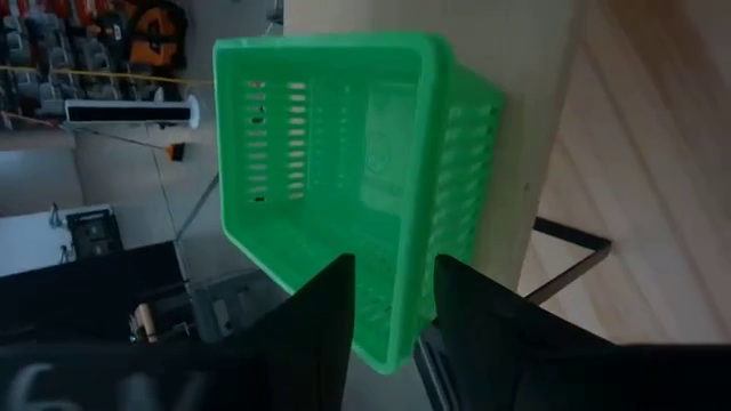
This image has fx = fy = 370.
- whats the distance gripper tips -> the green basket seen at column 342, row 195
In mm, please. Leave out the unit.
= 124
